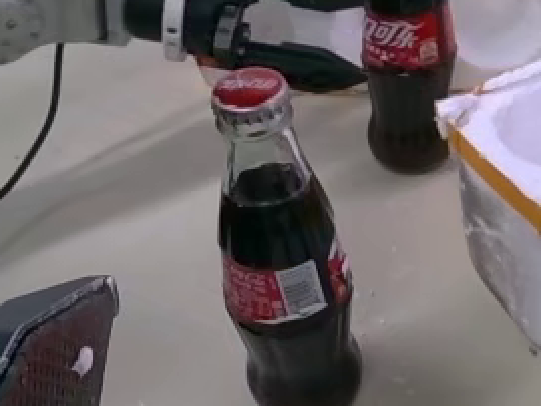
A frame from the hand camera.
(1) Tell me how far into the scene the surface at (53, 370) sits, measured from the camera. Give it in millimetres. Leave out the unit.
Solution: 79
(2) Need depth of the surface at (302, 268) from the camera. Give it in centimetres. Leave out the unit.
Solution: 31.5
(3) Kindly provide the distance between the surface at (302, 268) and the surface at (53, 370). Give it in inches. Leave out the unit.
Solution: 9.4
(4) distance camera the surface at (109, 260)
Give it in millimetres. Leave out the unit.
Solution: 489
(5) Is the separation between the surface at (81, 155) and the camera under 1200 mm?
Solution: Yes.
